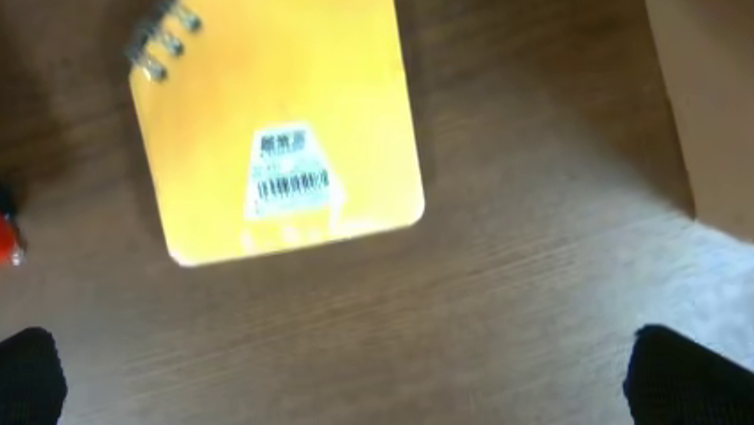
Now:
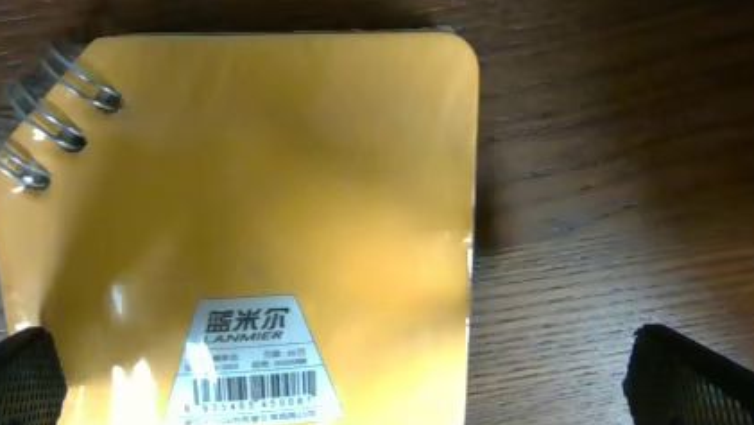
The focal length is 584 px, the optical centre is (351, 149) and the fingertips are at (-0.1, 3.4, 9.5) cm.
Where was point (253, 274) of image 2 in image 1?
[283, 112]
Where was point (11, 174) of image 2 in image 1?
[147, 71]
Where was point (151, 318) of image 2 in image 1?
[229, 145]
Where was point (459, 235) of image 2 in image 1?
[396, 78]
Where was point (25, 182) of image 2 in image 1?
[154, 74]
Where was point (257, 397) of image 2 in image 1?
[295, 190]
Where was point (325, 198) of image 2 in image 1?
[317, 64]
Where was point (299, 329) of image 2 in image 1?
[313, 143]
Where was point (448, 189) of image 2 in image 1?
[384, 51]
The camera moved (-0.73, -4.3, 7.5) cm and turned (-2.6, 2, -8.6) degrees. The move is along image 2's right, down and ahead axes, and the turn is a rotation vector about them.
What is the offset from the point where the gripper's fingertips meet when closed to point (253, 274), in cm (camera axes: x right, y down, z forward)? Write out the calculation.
Match in image 1: (283, 112)
Lens distortion: small
Without the rotation = (283, 112) rotated by (2.6, -2, 8.6) degrees = (270, 74)
Parallax in y = 74 - 274 = -200 px
Pixels from centre = 74 - 149 = -75 px
Depth = (focal length · move down - pixels from centre · move ahead) / parallax = (584 · (-4.3) - (-75) · 7.5) / (-200) = (-2511.2 - (-562.5)) / (-200) = -1948.7 / (-200) = 9.7 cm
Right of the camera = (x - centre x) · depth / focal length = (253 - 351) · 9.7 / 584 = -1.6 cm
Down from the camera = (y - centre y) · depth / focal length = (274 - 149) · 9.7 / 584 = 2.1 cm
From the fingertips = (right, down, depth) - fingertips = (-1.6, 2.1, 9.7) - (-0.1, 3.4, 9.5) = (-1.5, -1.3, 0.2) cm
Is that point where the fingertips would close? maybe
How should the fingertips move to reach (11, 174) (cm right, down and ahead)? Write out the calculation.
Match in image 1: (147, 71)
Lens distortion: small
Without the rotation = (147, 71) rotated by (2.6, -2, 8.6) degrees = (138, 11)
Parallax in y = 11 - 174 = -163 px
Pixels from centre = 11 - 149 = -138 px
Depth = (focal length · move down - pixels from centre · move ahead) / parallax = (584 · (-4.3) - (-138) · 7.5) / (-163) = (-2511.2 - (-1035)) / (-163) = -1476.2 / (-163) = 9.1 cm
Right of the camera = (x - centre x) · depth / focal length = (11 - 351) · 9.1 / 584 = -5.3 cm
Down from the camera = (y - centre y) · depth / focal length = (174 - 149) · 9.1 / 584 = 0.4 cm
From the fingertips = (right, down, depth) - fingertips = (-5.3, 0.4, 9.1) - (-0.1, 3.4, 9.5) = (-5.2, -3.0, -0.4) cm
Is that point where the fingertips would close? no
